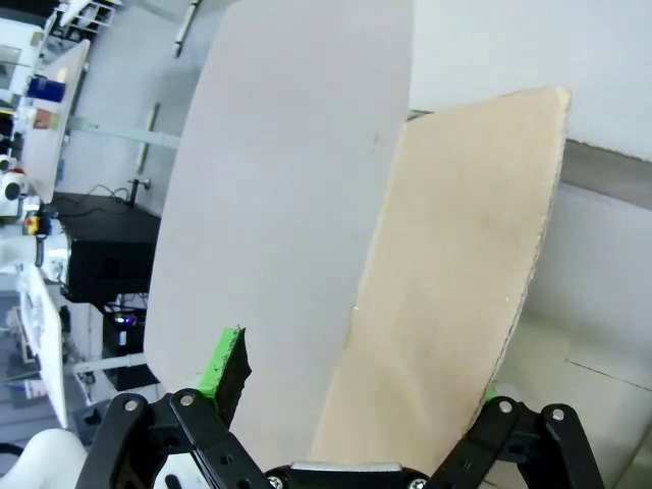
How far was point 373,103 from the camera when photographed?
0.317m

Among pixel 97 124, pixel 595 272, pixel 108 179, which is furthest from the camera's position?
pixel 108 179

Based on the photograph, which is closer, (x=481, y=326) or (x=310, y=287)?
(x=481, y=326)

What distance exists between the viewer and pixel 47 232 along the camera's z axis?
1.333 m

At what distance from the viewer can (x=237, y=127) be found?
0.423 meters

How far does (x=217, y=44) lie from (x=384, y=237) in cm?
43.4

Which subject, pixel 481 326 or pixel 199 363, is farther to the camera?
pixel 199 363

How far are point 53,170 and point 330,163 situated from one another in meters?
1.159

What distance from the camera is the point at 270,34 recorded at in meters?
0.396

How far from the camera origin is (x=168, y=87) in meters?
1.972

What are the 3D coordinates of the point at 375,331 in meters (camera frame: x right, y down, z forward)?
(0.025, 0.042, 0.188)

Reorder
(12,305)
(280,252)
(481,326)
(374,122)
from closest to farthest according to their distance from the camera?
(481,326), (374,122), (280,252), (12,305)

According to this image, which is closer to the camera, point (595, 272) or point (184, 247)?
point (595, 272)

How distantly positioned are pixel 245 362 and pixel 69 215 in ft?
5.766

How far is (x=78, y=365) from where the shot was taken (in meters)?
1.391

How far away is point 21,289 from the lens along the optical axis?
158.0cm

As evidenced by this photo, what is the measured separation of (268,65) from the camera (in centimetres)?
39.6

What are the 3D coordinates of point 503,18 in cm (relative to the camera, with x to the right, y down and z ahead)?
(8.2, -10.7, 13.4)

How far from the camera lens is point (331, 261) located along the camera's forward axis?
13.47 inches

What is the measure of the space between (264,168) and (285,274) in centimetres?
11.9

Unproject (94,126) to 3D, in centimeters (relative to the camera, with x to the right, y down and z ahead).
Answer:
(-87.8, -46.5, 115.3)

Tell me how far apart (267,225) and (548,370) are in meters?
0.301

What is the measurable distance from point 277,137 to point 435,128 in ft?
0.835
